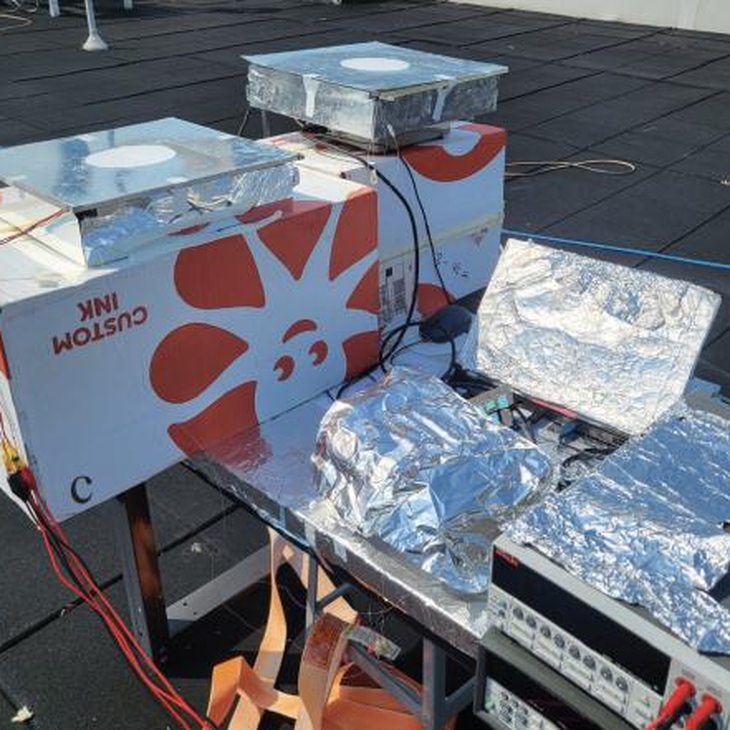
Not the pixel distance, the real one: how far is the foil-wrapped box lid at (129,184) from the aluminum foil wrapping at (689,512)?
The distance is about 0.65 metres.

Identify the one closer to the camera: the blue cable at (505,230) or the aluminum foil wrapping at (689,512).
Looks like the aluminum foil wrapping.

